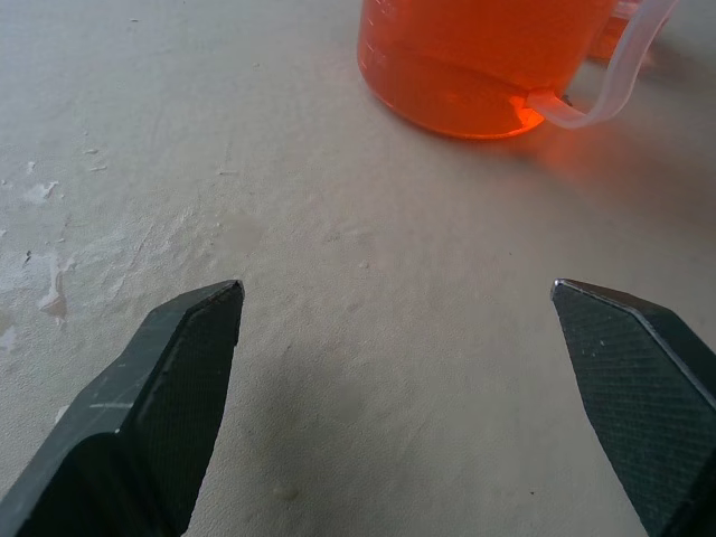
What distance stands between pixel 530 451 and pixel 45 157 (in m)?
0.164

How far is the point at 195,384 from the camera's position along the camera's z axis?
0.237 ft

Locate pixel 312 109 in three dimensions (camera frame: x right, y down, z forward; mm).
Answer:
(-17, -61, 171)

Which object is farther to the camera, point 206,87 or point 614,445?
point 206,87

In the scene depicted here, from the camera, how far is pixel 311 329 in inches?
4.64

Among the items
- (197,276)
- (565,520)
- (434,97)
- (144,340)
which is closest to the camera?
(144,340)

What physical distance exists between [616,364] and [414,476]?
0.163ft

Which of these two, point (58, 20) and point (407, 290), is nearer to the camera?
point (407, 290)

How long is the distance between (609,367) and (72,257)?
131 millimetres

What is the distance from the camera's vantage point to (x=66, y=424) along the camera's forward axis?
0.188 ft

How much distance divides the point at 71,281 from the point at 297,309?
0.060 m

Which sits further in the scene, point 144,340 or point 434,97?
point 434,97

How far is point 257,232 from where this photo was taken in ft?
0.443

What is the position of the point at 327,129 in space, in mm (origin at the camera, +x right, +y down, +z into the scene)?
(-11, -52, 166)

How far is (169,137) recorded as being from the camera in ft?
0.500

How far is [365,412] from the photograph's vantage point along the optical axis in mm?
106

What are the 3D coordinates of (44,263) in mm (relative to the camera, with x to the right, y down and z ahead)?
(-84, -1, 118)

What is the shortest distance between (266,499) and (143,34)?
0.184m

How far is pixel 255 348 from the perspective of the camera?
113mm

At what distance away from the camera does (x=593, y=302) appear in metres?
0.086

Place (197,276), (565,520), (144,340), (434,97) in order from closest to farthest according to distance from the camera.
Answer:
(144,340), (565,520), (197,276), (434,97)

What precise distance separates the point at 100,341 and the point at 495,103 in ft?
0.471

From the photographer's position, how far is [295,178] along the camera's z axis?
15.0cm
